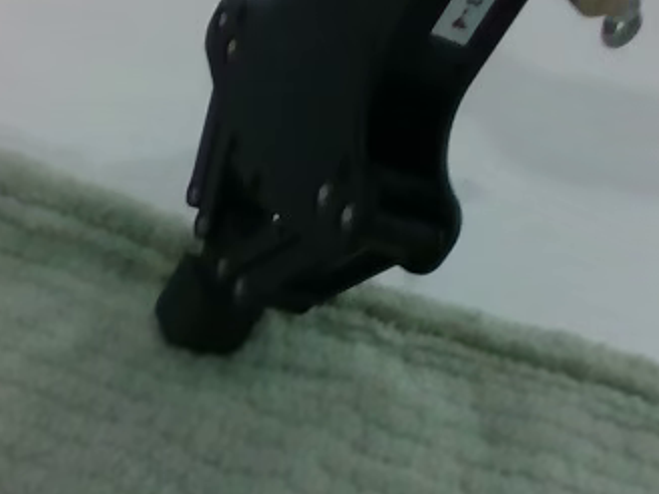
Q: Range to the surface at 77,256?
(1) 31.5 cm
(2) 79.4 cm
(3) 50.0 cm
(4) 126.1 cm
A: (1) 31.5 cm
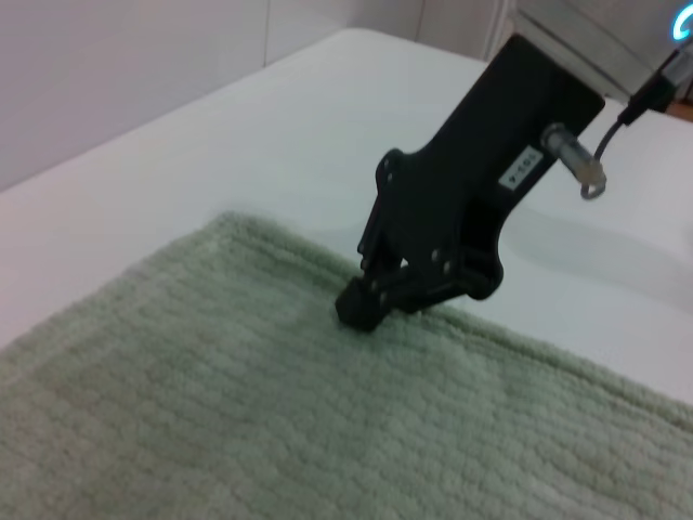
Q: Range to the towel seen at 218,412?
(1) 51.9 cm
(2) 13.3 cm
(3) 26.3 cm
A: (3) 26.3 cm
